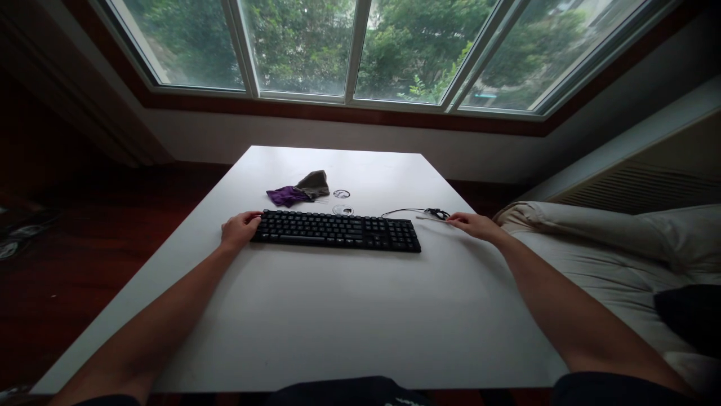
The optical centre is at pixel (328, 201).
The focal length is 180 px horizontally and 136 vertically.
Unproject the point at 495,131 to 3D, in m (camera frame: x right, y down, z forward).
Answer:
(1.407, -0.787, 1.480)

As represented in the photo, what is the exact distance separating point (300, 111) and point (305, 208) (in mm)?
1155

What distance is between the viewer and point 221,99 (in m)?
1.285

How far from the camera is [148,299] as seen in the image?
0.353 meters

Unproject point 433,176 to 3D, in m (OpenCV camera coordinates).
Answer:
(0.456, -0.149, 0.771)

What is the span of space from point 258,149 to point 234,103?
801 millimetres

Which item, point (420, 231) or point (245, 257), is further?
point (420, 231)

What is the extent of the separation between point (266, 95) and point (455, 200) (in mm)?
1587

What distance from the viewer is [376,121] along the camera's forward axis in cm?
140.6

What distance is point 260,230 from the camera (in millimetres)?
470

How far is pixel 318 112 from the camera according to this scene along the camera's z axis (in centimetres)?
131.0

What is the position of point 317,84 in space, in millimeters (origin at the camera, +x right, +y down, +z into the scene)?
(-398, -5223, 5882)

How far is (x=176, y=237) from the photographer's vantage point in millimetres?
457

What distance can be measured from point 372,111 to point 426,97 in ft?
18.902

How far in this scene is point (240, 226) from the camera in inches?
16.66

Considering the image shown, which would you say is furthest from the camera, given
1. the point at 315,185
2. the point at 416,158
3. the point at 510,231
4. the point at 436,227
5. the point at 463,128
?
the point at 463,128

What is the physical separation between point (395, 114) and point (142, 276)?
1.701 meters

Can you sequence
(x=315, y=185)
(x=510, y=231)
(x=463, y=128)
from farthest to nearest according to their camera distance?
1. (x=463, y=128)
2. (x=510, y=231)
3. (x=315, y=185)

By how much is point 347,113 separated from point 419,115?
52.7cm

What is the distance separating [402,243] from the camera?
1.477 feet

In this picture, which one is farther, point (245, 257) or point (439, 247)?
point (439, 247)

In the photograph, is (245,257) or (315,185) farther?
(315,185)

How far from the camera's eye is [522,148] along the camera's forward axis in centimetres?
166.9
